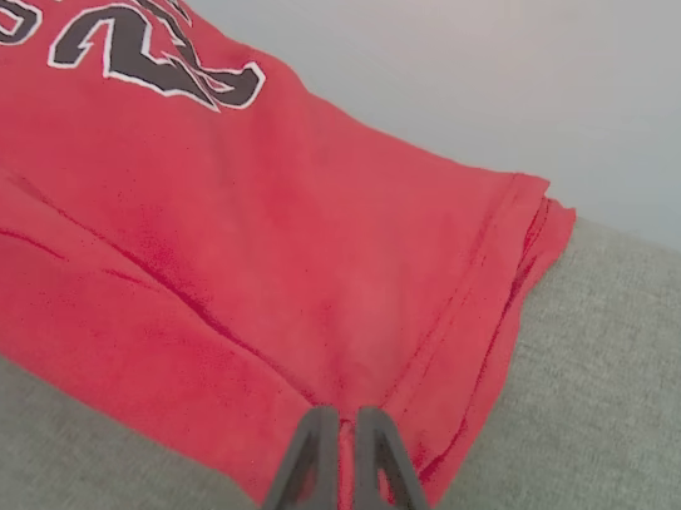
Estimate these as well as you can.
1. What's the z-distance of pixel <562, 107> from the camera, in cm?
about 34.9 cm
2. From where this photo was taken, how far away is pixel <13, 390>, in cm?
about 17.9 cm
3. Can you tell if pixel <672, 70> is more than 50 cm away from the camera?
no
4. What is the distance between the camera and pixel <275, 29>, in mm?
about 382 mm
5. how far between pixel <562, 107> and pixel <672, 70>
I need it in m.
about 0.055 m
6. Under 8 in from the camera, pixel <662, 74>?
no
